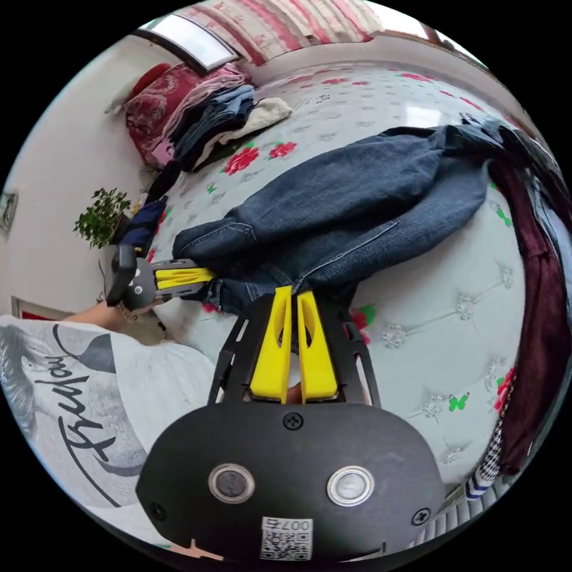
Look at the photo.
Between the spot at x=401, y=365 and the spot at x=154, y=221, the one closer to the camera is the spot at x=401, y=365.
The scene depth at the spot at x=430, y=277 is eight inches.
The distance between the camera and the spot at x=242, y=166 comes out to eighteen inches.
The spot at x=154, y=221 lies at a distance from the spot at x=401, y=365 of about forty-two inches.
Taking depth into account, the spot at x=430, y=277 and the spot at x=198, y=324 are nineteen inches apart.
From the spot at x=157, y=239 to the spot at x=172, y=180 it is eighteen inches.
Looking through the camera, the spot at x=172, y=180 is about thirty inches away.
